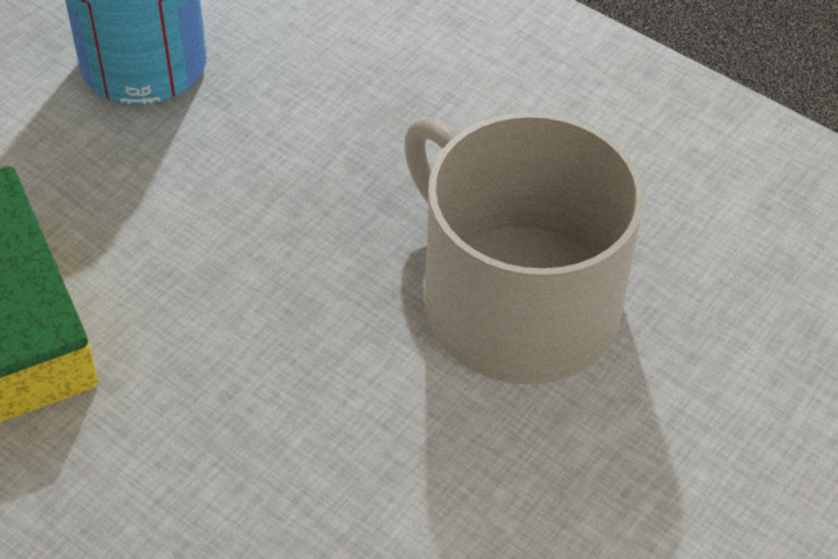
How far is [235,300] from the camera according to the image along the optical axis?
0.719 meters

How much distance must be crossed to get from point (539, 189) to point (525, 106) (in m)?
0.090

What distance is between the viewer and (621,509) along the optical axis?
0.655m

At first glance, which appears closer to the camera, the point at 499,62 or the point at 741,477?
the point at 741,477

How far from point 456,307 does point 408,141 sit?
0.292 feet

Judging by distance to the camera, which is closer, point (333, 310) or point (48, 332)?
point (48, 332)

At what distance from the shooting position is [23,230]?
695 millimetres

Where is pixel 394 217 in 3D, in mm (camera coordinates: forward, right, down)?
(752, -12, -30)

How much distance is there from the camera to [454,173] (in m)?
0.689

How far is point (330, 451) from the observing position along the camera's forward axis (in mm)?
670

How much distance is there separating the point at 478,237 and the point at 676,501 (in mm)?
162

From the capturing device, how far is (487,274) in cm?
64.0

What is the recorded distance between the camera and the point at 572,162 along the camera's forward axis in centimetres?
70.1

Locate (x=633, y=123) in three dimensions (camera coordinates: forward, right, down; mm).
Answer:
(793, 109, -79)

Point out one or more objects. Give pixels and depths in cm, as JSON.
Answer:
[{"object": "mug", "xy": [530, 221], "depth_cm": 74.0}]

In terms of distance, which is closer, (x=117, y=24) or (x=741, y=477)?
(x=741, y=477)

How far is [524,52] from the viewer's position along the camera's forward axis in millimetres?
823

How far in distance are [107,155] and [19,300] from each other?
0.126m
